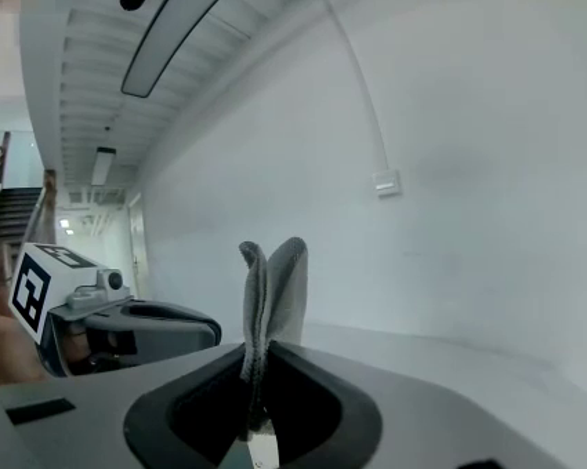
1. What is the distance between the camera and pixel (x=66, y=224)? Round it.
2.92 m
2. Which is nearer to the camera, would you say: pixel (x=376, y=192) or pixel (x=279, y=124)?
Pixel (x=376, y=192)
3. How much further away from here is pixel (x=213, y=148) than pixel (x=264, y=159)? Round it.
0.27 m
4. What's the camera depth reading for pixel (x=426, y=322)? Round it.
0.69 m
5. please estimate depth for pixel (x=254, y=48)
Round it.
1.08 m
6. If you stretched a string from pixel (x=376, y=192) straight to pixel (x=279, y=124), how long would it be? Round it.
0.61 m
